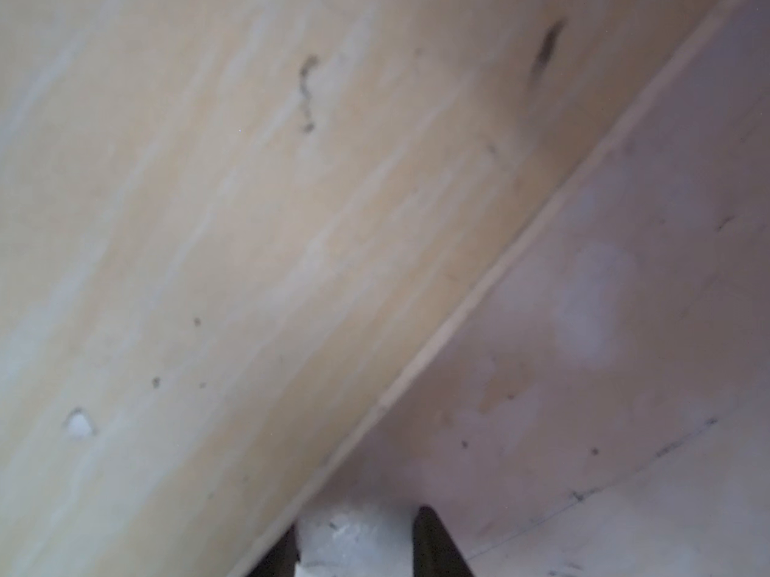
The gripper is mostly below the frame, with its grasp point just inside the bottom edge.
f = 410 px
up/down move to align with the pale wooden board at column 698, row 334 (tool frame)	Up 4 centimeters
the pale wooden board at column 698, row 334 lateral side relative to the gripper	Right
